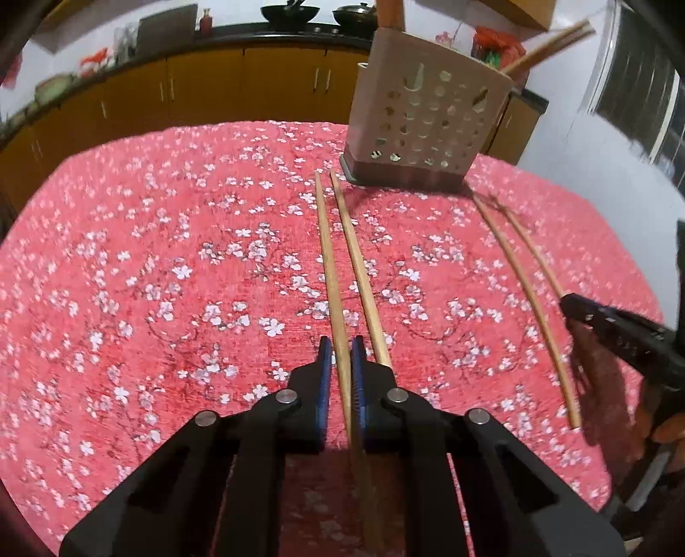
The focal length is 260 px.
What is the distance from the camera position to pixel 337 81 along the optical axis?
3.341 feet

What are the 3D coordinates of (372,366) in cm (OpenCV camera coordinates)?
(1.2, 3.4, 9.7)

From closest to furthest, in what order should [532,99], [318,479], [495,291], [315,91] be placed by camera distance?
[318,479], [495,291], [315,91], [532,99]

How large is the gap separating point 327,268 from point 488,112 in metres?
0.20

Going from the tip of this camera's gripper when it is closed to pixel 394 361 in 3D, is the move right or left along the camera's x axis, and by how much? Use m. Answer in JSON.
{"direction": "right", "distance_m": 0.027}

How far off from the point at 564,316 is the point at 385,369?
20.2cm

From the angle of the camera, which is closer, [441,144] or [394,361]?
[394,361]

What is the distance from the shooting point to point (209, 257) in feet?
0.50

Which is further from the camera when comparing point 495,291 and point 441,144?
point 441,144

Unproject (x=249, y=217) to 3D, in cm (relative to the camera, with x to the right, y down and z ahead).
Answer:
(-6.7, -4.4, 18.0)

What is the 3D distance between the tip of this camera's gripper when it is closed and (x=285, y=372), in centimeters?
3.1

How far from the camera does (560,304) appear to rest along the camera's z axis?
0.592 ft

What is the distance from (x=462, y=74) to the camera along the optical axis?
0.15 metres

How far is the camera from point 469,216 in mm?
233

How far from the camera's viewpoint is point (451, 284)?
0.17m

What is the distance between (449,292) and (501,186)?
255mm

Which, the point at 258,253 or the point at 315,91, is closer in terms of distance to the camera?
the point at 258,253

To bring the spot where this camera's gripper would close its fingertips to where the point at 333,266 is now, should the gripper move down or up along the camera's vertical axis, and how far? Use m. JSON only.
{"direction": "up", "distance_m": 0.042}

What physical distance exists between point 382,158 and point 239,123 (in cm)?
21.2

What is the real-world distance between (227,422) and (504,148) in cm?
208.4

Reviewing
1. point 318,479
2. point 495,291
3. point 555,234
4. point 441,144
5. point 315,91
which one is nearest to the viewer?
point 318,479

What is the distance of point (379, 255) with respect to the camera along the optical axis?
0.581ft

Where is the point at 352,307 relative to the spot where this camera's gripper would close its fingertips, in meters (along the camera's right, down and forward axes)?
(0.006, -0.018, 0.018)

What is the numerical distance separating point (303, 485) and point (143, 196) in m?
0.25

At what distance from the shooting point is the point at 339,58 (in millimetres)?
917

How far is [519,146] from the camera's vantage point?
1.45 metres

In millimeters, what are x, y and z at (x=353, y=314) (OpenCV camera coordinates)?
(6, 20, 145)
